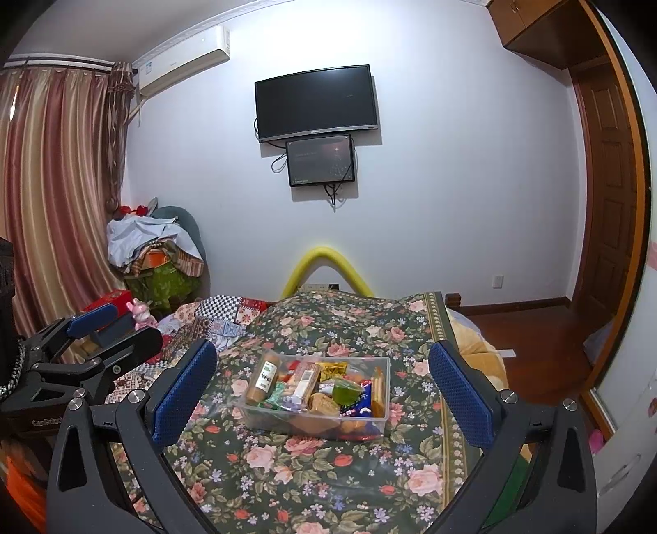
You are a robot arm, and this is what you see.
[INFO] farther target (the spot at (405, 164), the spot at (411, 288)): the spot at (411, 288)
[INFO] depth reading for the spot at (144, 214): 1.65 meters
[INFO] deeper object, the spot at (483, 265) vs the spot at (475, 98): the spot at (483, 265)
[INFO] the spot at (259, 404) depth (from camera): 0.38 meters
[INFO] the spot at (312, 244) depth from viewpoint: 1.62 meters
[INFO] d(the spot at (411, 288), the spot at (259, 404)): 1.44 meters
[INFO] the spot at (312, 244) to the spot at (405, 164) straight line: 0.77 meters
